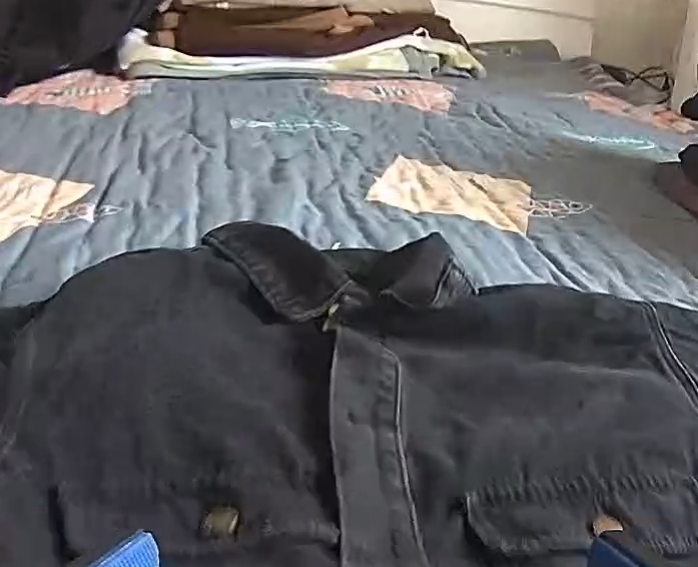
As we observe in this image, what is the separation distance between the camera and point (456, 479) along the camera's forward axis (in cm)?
40.1

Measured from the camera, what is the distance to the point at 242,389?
1.452 feet

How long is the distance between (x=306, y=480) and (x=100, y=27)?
1081mm

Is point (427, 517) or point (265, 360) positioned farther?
point (265, 360)

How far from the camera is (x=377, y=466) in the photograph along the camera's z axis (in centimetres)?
40.5

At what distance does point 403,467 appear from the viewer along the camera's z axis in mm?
408

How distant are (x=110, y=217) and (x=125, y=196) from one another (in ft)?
0.221

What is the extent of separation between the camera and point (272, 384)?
1.506 feet

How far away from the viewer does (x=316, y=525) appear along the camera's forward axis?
1.174 ft

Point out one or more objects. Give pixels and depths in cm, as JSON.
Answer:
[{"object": "black denim jacket", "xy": [354, 398], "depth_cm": 45.2}, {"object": "quilted bed", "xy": [193, 157], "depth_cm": 90.2}]

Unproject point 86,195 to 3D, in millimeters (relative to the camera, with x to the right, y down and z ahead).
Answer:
(-283, -98, 775)

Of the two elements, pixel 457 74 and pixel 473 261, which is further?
pixel 457 74

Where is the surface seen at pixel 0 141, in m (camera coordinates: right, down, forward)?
(-0.476, -0.202, 0.940)

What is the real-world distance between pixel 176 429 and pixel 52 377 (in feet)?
0.278

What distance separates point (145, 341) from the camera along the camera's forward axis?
45.7cm

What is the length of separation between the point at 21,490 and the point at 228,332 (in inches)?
7.57

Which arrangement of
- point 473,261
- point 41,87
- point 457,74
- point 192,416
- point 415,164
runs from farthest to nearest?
point 457,74, point 41,87, point 415,164, point 473,261, point 192,416

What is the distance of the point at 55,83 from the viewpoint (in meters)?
1.206
